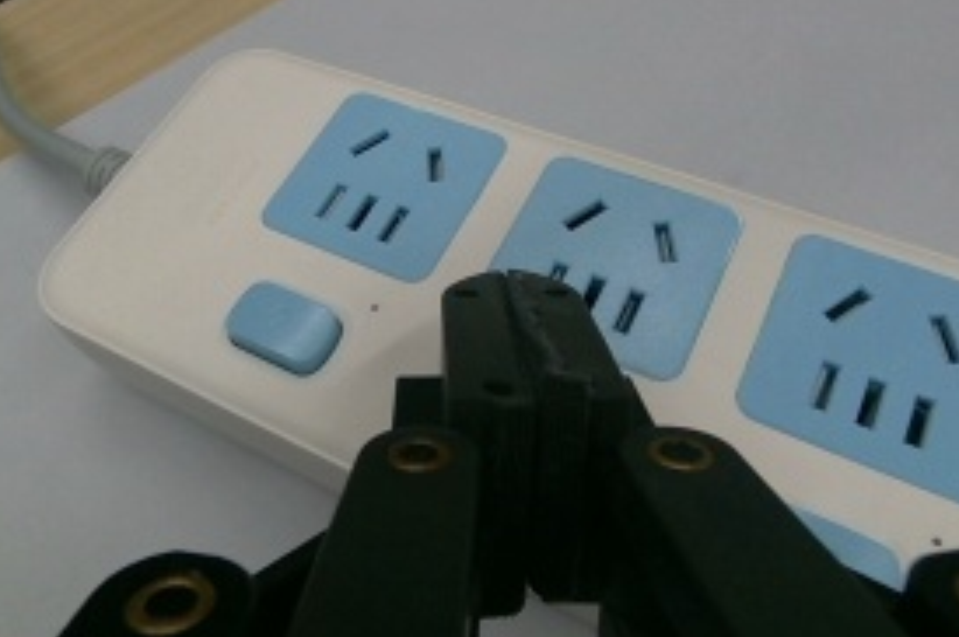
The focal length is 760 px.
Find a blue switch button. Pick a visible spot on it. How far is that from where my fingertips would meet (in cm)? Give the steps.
Where the fingertips would meet: at (519, 346), depth ≈ 11.2 cm
Blue switch button: at (285, 327), depth ≈ 12.0 cm
Forward = object depth − fingertip depth = 12.0 − 11.2 = 0.8 cm
Right of the fingertips ≈ -3.6 cm
Down from the fingertips ≈ -0.3 cm
Total distance = √(forward² + right² + down²) = √(0.8² + (-3.6)² + (-0.3)²) = 3.7 cm
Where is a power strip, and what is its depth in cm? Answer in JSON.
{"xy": [918, 386], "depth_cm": 10.7}
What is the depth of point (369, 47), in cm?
19.6
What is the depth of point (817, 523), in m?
0.098
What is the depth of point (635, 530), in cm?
7.1
